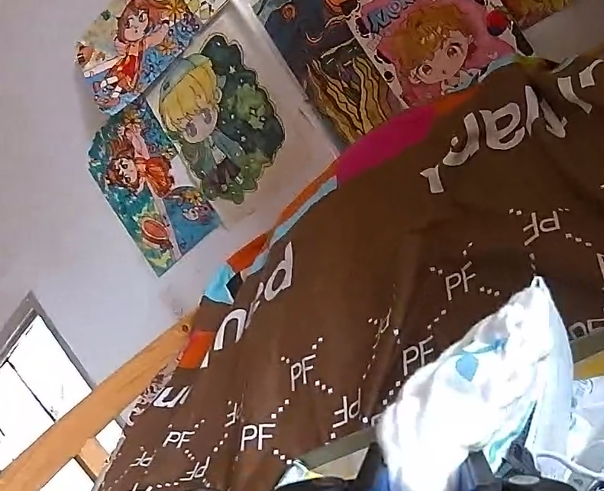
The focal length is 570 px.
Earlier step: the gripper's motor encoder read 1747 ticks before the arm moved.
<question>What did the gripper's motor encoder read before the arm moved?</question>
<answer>The encoder read 1747 ticks.</answer>
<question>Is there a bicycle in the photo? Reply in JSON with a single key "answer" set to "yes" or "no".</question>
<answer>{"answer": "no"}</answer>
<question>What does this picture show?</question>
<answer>A tilted view of a room with a large brown patterned cloth, a bunched white cloth in front of it, and colorful drawings on a pale wall.</answer>
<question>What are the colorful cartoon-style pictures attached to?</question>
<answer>The colorful cartoon-style pictures are on the wall.</answer>
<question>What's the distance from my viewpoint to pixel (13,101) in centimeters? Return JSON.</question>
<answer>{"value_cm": 139.8}</answer>
